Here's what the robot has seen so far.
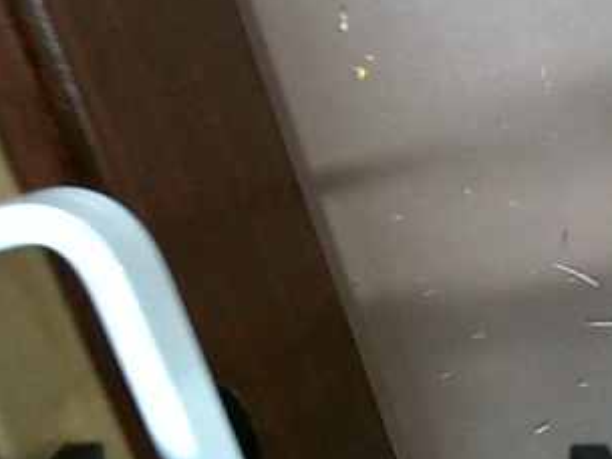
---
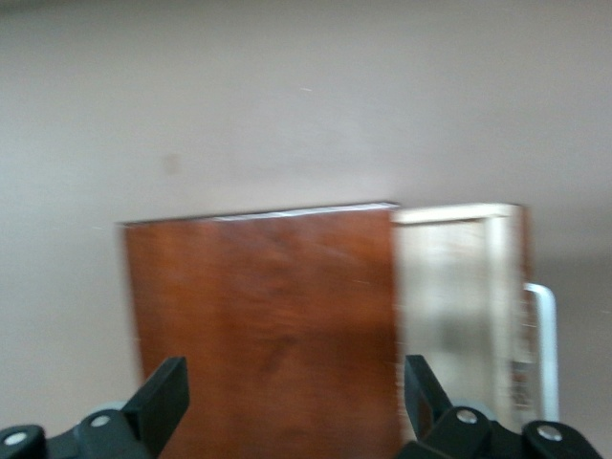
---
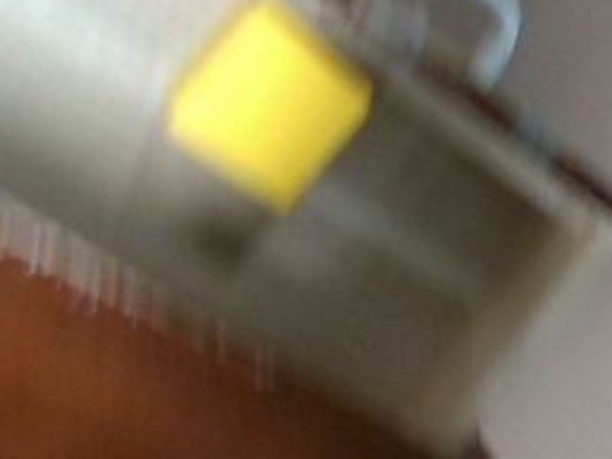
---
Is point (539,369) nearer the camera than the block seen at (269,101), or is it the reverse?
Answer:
The block seen at (269,101).
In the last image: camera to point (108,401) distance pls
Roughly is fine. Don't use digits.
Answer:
Twelve inches.
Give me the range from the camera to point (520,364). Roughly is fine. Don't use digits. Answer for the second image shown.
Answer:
Fourteen inches.
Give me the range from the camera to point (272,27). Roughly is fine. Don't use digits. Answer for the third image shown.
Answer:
Twelve inches.
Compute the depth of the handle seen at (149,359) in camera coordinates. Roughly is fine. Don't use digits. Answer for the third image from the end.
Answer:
Six inches.
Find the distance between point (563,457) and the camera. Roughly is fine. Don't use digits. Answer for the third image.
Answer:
Twenty-three inches.
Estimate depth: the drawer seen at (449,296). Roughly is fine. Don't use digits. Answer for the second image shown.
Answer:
Fifteen inches.
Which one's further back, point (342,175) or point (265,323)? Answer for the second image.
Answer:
Point (342,175).
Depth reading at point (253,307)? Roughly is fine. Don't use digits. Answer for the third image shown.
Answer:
Fifteen inches.
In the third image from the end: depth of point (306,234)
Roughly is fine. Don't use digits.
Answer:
Eleven inches.
